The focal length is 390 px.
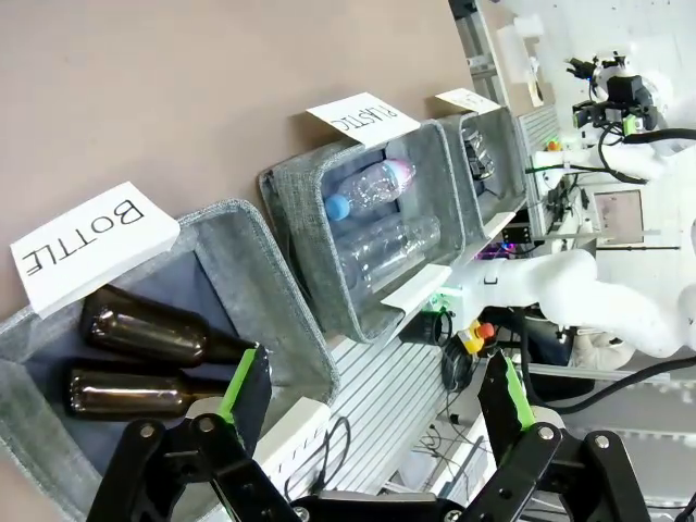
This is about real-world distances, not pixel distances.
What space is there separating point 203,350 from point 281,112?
303mm

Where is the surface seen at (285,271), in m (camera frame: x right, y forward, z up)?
(-0.064, 0.349, 0.009)

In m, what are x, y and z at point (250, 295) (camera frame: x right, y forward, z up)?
(-0.108, 0.393, -0.014)

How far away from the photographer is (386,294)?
575 millimetres

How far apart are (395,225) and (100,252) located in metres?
0.448

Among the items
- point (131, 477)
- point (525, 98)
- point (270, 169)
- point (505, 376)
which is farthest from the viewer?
point (525, 98)

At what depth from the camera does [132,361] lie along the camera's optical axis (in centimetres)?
32.2

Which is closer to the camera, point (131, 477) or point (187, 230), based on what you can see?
point (131, 477)

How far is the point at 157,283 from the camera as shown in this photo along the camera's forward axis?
347mm

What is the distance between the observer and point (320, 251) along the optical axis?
0.420 meters

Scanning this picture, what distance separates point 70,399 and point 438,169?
58.0cm

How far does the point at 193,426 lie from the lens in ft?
0.301

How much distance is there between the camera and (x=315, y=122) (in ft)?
1.654

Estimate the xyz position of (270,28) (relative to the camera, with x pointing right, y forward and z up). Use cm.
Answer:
(-11.4, 43.8, 33.4)

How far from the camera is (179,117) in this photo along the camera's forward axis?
0.356 metres

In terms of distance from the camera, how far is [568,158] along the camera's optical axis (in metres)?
1.957

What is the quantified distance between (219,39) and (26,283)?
34.0cm

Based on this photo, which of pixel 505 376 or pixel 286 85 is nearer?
pixel 505 376

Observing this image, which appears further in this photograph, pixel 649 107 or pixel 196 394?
pixel 649 107

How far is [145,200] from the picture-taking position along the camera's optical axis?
11.51 inches

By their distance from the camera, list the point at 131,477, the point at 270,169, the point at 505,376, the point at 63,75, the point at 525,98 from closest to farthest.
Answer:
the point at 131,477
the point at 505,376
the point at 63,75
the point at 270,169
the point at 525,98

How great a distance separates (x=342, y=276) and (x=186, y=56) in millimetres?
304

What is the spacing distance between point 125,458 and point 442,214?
61.5 centimetres
